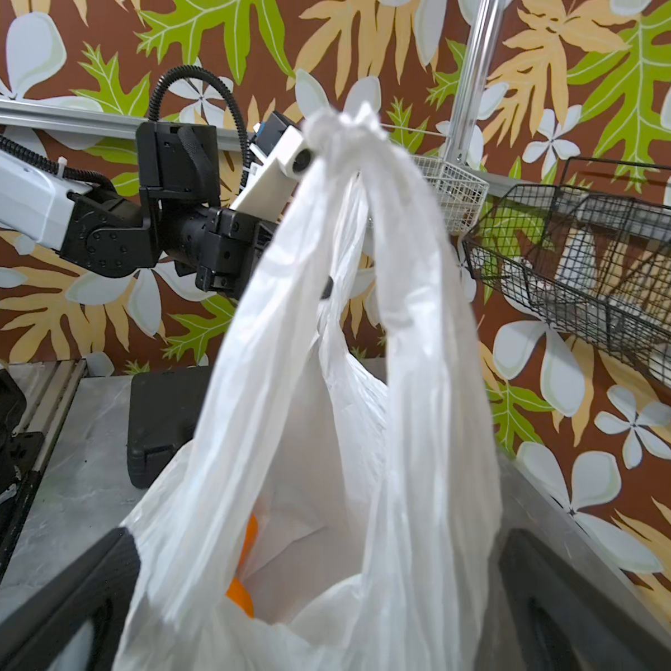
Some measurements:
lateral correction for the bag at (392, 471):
right
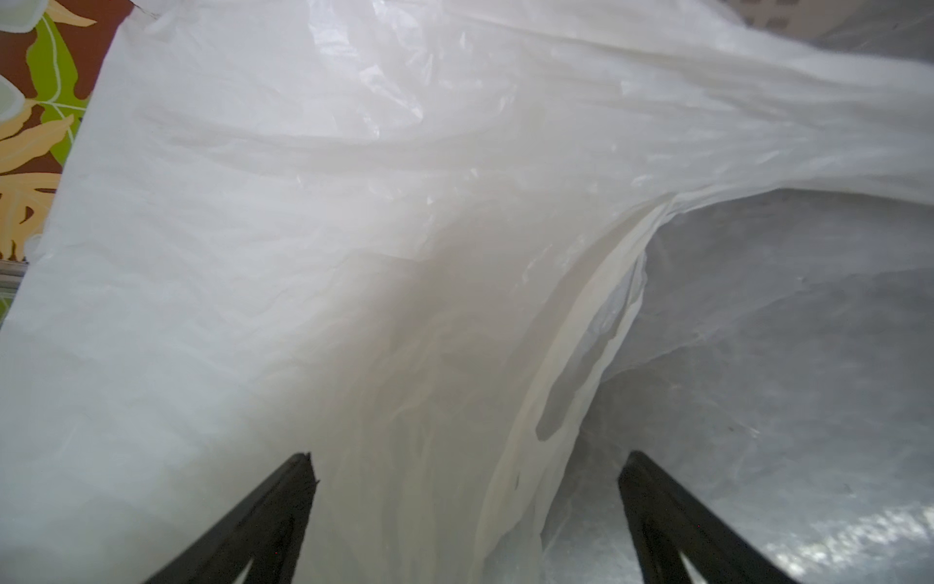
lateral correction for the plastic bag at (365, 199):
left
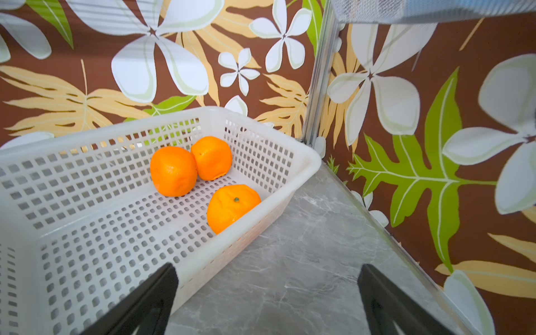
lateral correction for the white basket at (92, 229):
left
